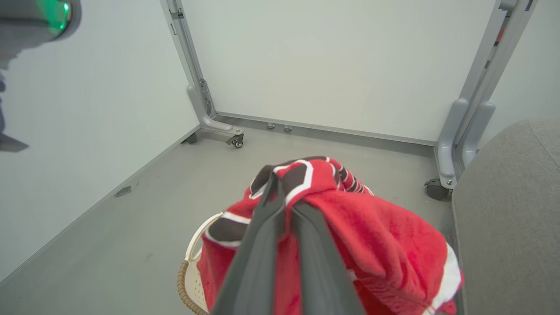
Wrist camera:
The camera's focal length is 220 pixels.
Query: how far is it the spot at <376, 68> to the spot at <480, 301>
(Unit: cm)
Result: Around 60.4 centimeters.
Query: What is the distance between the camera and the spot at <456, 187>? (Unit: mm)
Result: Around 495 millimeters.
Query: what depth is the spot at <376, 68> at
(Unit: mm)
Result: Around 657 millimeters.
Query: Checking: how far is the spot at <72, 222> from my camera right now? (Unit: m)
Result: Around 0.586 meters.
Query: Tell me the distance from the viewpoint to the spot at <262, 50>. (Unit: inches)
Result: Around 30.2 inches.
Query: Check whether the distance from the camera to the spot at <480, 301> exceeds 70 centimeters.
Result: No.
